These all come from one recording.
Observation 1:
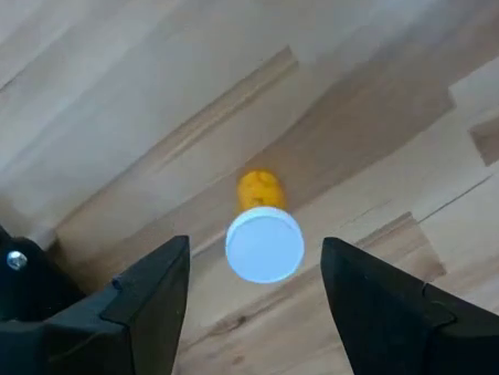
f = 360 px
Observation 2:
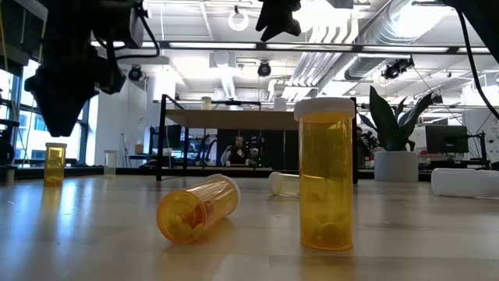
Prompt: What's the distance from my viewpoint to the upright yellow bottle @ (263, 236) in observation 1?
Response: Roughly 11.5 cm.

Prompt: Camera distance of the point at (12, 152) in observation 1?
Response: The depth is 16.2 cm.

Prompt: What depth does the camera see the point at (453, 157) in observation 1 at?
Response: Looks like 16.8 cm.

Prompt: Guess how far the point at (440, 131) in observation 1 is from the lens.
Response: Maybe 16.4 cm.

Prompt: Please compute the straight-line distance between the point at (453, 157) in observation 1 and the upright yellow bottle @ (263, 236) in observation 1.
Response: 10.7 cm or so.

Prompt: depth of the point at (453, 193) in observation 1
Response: It's about 17.3 cm away.

